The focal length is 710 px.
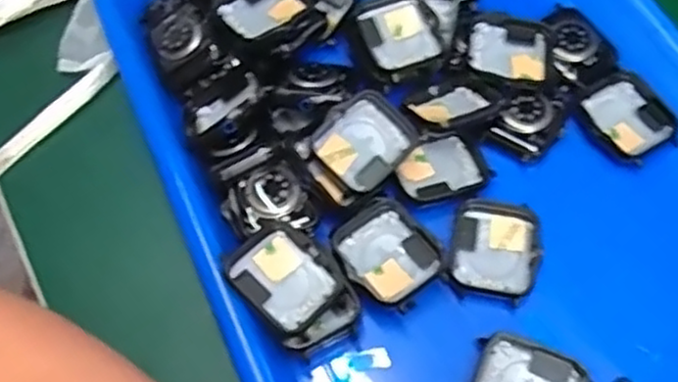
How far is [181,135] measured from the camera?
338 millimetres

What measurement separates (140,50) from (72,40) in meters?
0.048

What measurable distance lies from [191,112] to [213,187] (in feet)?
0.158

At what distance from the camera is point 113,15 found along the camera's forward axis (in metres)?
0.364

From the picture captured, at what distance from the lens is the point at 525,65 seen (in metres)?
0.350

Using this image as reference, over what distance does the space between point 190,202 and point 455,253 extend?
0.120m

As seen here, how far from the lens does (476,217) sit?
0.326 m

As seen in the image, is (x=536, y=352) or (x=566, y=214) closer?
(x=536, y=352)

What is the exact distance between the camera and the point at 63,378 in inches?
9.52

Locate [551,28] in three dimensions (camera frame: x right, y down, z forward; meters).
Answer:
(0.107, -0.082, 0.361)

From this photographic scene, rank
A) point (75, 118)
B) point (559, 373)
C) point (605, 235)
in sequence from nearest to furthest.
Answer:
point (559, 373) < point (605, 235) < point (75, 118)

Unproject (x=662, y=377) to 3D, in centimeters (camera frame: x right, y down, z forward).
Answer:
(13.4, 7.7, 29.5)

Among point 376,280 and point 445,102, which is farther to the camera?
point 445,102

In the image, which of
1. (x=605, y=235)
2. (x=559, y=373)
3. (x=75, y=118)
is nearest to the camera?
(x=559, y=373)

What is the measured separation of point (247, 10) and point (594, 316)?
21.6 cm

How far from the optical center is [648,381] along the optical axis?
0.969 feet

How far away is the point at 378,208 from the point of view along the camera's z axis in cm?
31.7

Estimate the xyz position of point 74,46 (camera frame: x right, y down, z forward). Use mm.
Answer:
(-142, -78, 383)

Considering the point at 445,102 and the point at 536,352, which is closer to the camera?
the point at 536,352

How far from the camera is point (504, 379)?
294 millimetres

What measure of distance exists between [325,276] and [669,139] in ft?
0.583

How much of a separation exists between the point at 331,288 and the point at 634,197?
0.489 feet

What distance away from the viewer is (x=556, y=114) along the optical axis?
344mm
